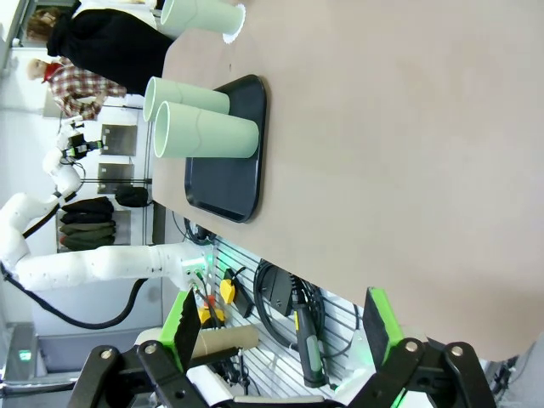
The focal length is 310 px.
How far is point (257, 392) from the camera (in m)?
0.809
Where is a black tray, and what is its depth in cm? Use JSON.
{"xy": [222, 186], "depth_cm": 61.6}
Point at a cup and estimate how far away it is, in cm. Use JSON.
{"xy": [188, 131], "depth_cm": 42.1}
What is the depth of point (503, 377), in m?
0.314
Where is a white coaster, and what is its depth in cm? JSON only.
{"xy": [227, 37], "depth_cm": 60.5}
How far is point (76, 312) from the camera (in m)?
3.698
